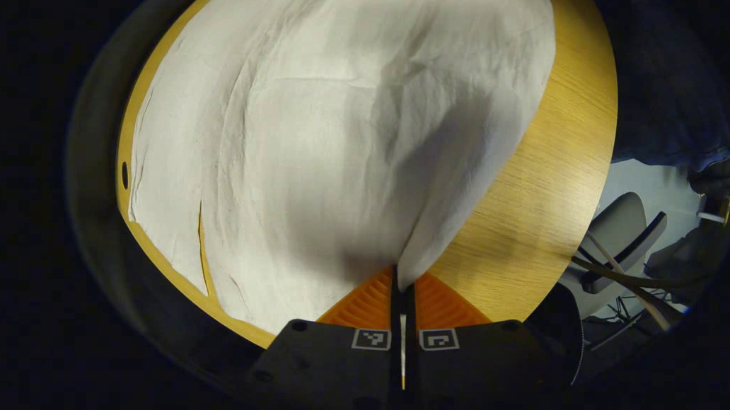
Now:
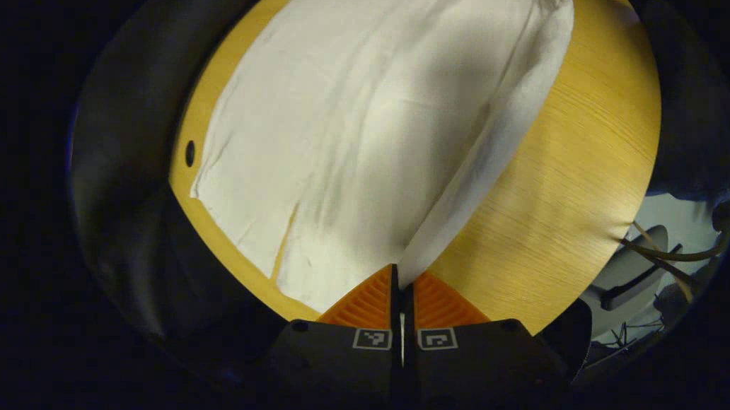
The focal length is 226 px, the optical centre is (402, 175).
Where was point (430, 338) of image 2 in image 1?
on the gripper
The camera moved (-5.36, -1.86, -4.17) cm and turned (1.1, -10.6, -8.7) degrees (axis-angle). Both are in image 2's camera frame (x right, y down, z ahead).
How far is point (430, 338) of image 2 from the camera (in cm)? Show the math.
In image 1: it moves with the camera, so can't triangulate
Depth by eye ≈ 5.4 cm
